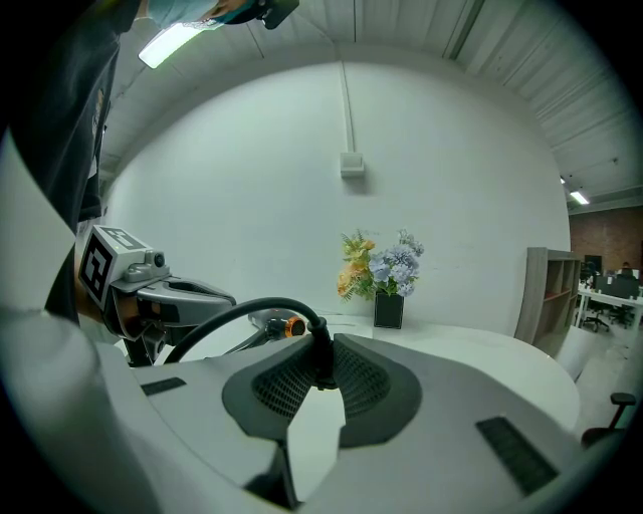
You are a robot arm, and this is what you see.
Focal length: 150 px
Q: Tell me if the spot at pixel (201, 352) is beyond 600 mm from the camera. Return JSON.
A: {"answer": false}
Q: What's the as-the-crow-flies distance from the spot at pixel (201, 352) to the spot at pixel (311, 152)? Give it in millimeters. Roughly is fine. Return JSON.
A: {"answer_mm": 823}
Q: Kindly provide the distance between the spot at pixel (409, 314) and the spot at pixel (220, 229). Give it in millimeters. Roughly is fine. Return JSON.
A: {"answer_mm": 945}
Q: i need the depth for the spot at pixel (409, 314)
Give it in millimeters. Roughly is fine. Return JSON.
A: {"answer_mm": 559}
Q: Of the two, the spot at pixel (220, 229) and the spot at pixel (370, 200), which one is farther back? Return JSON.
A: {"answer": "spot at pixel (220, 229)"}
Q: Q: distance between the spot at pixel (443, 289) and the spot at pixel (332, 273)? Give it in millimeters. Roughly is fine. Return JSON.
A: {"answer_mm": 485}
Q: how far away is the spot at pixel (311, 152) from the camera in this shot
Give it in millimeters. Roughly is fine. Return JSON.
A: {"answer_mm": 585}
